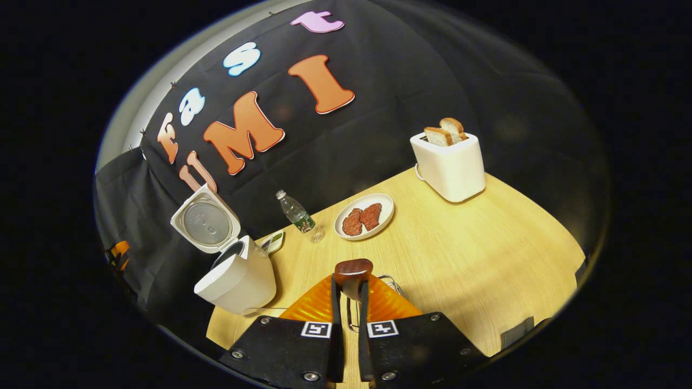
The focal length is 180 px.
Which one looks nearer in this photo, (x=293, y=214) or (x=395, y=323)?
(x=395, y=323)

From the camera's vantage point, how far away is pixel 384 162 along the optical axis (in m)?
0.684

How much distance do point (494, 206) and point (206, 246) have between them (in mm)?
912

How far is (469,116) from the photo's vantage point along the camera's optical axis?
1.752ft

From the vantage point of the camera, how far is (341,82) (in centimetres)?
51.2

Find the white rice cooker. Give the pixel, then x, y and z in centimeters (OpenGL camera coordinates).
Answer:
[238,278], at (-25.0, -20.7, -29.8)

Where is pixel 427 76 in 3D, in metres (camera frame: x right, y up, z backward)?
(0.321, 0.553, -0.467)

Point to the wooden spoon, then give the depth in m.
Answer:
(353,275), 0.112 m

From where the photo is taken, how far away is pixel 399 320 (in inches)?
2.52

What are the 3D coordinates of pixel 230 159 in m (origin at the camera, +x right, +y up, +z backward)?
(-0.544, 0.210, -0.653)

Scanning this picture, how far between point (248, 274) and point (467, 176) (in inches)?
22.36

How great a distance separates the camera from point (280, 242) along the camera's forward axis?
0.677 metres

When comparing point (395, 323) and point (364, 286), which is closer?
point (395, 323)

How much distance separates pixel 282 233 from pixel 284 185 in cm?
25.1

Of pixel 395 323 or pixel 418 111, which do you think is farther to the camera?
pixel 418 111

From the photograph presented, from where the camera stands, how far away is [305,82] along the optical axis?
50.8cm

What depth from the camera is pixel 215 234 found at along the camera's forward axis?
0.488 meters

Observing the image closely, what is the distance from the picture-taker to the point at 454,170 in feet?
1.019

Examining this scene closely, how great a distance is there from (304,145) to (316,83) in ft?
0.967
